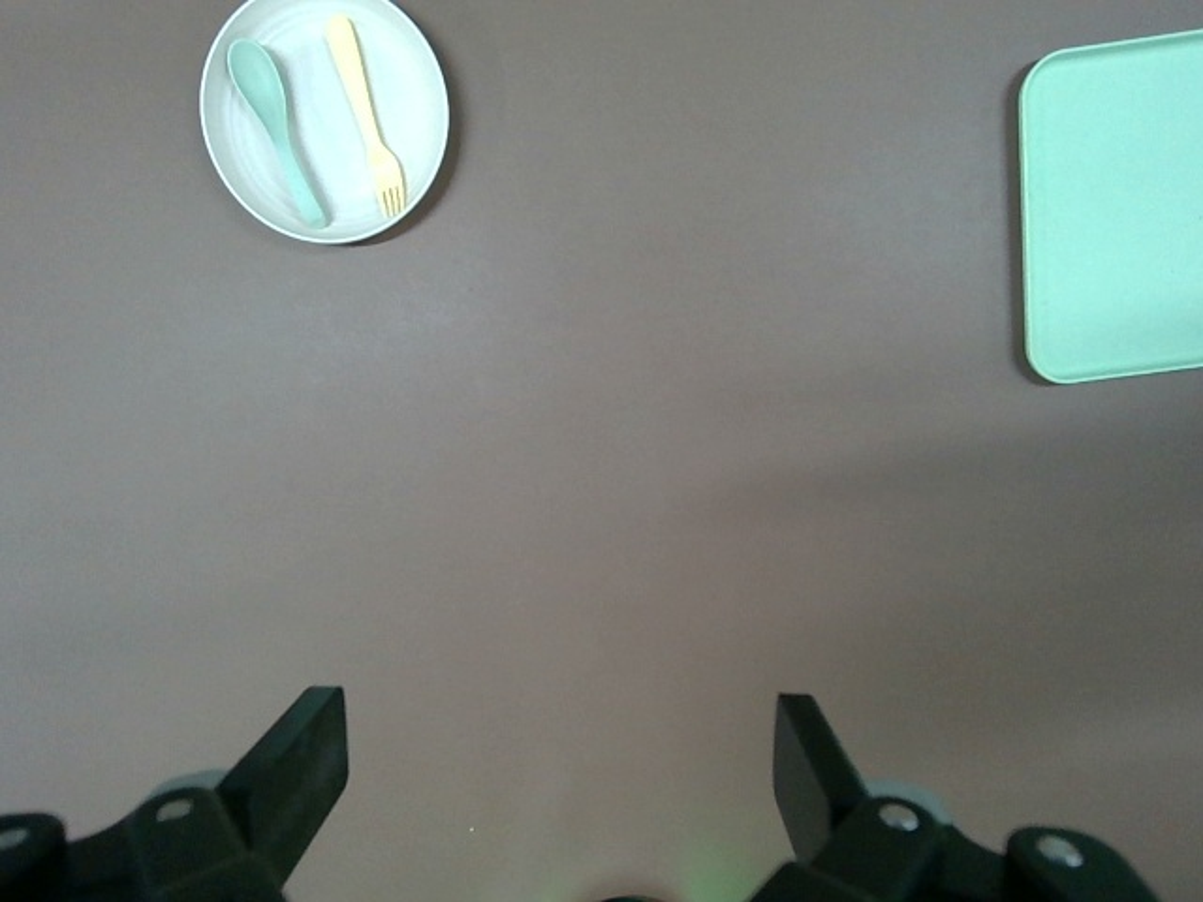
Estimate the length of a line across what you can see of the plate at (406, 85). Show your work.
Physical size ≈ 20.0 cm
Edge pixels: (202, 122), (448, 122)
Apparent size = 448 - 202 = 246 px
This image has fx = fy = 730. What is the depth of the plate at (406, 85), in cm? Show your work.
Distance = focal length × physical size / apparent size = 730 × 20.0 / 246 = 59.3 cm
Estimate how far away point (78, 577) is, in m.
0.66
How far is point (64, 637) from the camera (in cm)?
66.9
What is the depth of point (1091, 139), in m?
0.59
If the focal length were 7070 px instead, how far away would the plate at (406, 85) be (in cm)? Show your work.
Distance = focal length × physical size / apparent size = 7070 × 20.0 / 246 = 574.8 cm
